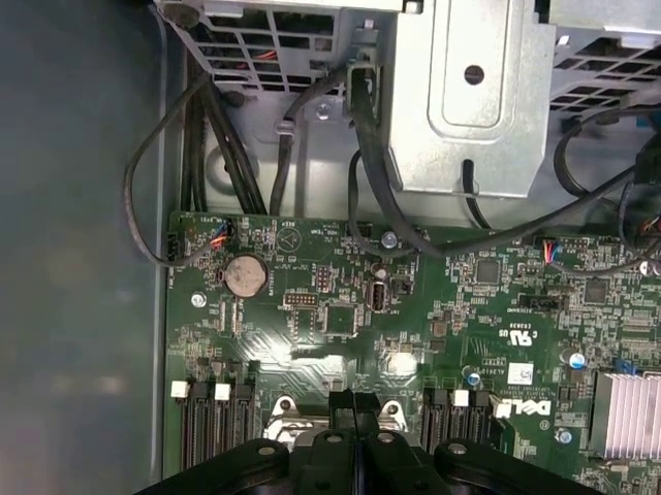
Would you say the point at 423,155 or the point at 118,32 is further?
the point at 118,32

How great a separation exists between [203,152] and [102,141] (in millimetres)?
76

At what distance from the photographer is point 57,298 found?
0.410 feet

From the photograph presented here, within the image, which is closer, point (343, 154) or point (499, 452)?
point (499, 452)

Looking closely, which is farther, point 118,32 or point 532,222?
point 532,222

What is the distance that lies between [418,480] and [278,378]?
133 mm

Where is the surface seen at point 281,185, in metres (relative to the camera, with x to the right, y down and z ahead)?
(-0.026, -0.036, 0.219)

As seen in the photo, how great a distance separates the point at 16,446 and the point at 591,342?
9.79 inches

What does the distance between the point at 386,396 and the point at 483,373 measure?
0.174 ft

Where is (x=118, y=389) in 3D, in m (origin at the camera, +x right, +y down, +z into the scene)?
(-0.088, 0.057, 0.168)

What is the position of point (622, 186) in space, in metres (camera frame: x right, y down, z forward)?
(0.152, -0.035, 0.210)

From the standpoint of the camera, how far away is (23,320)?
0.111m

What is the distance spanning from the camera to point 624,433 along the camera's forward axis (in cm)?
20.9

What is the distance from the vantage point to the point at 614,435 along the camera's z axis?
20.9 centimetres

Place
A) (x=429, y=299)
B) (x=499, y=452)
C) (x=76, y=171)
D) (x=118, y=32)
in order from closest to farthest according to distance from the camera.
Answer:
(x=499, y=452) < (x=76, y=171) < (x=118, y=32) < (x=429, y=299)

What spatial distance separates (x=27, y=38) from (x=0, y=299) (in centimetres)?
6.9

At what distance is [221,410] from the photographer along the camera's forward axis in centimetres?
21.0

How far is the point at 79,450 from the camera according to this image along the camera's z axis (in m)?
0.141

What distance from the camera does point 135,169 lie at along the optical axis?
17.2 centimetres

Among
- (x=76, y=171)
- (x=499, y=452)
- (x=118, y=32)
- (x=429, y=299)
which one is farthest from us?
(x=429, y=299)

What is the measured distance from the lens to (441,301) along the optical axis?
0.697 feet

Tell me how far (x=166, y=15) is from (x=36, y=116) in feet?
0.169

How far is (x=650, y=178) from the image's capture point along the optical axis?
0.518ft
